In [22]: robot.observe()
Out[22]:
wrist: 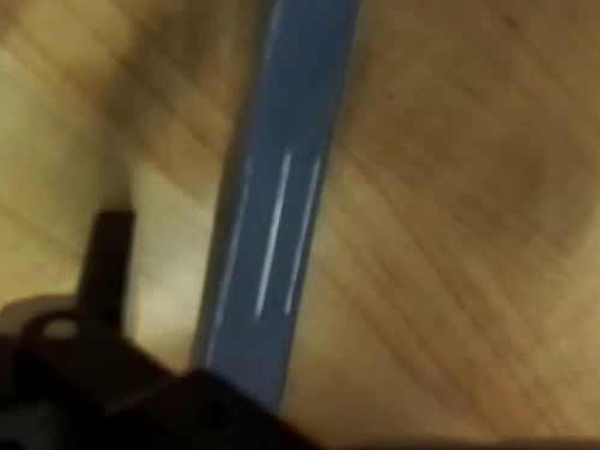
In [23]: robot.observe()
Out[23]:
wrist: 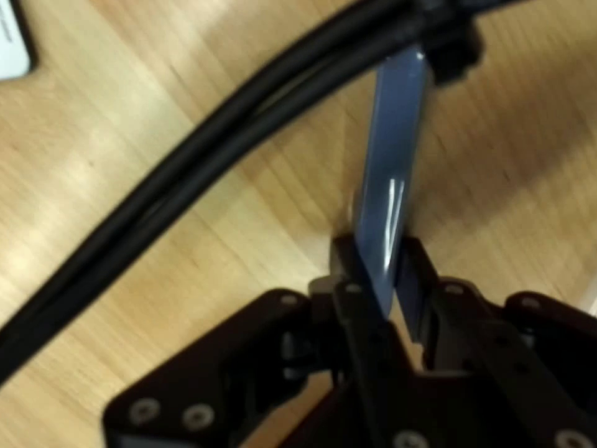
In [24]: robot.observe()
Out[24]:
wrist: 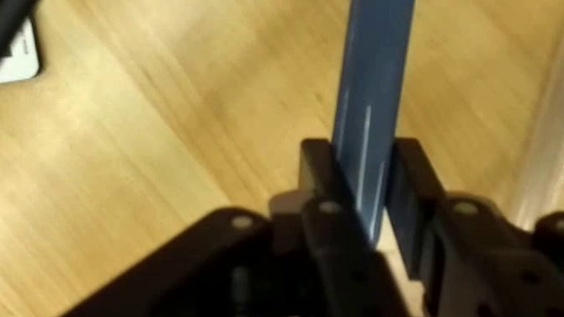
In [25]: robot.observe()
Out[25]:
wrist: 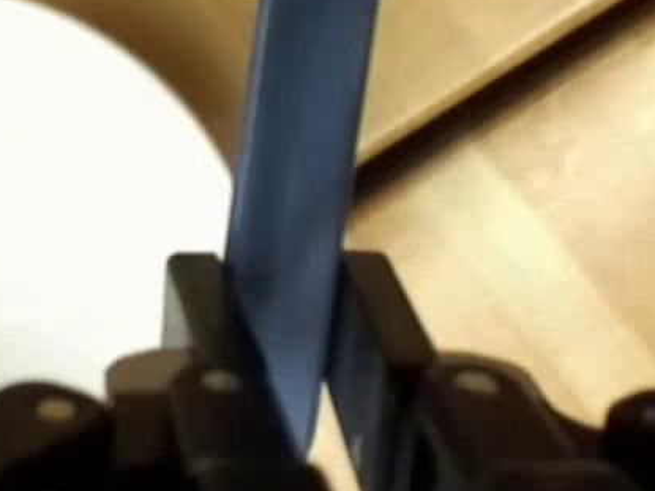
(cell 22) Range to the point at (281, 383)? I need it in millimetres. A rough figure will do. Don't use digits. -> One hundred seventy-seven millimetres.
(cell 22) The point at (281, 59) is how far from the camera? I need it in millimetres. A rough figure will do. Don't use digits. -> One hundred fifty-two millimetres.
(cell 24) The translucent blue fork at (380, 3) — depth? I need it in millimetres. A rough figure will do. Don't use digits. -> One hundred forty-seven millimetres.
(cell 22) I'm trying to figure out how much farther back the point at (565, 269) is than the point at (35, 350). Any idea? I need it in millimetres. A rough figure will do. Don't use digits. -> Seventy-nine millimetres.
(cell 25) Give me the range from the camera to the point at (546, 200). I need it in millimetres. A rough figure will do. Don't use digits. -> Three hundred eighty-four millimetres.
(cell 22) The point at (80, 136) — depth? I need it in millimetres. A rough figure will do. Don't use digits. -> One hundred fifty-six millimetres.
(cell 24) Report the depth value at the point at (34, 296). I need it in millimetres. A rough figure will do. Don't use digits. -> Two hundred eighty-six millimetres.
